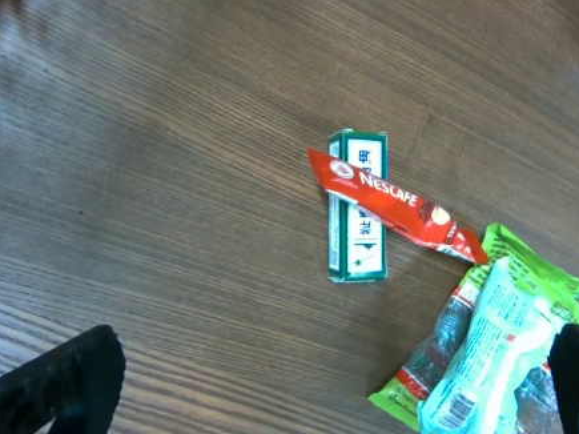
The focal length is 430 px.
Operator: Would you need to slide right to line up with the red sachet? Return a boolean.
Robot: true
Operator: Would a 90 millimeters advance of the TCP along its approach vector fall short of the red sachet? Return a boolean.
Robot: true
